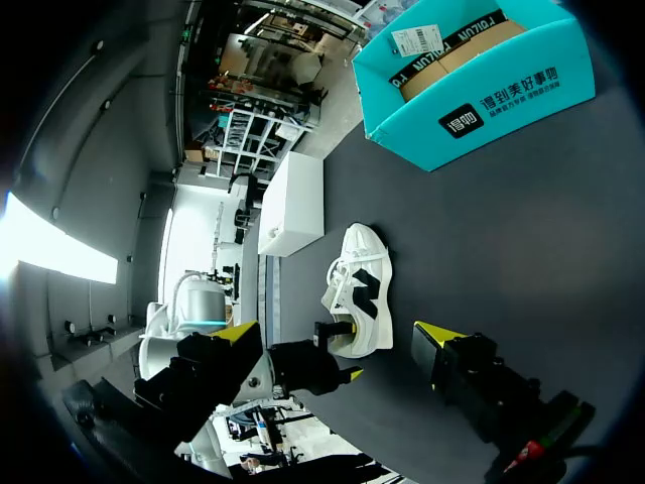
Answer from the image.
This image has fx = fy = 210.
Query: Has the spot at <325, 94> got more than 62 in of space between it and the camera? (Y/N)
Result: Y.
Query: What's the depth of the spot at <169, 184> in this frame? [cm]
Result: Estimated at 376.4 cm.
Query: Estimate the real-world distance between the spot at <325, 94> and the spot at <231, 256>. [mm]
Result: About 3689 mm apart.
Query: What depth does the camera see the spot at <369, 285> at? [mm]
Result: 390 mm, roughly.
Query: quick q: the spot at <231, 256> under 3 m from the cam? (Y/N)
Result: N.
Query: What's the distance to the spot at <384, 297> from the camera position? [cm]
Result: The camera is 40.1 cm from the spot at <384, 297>.
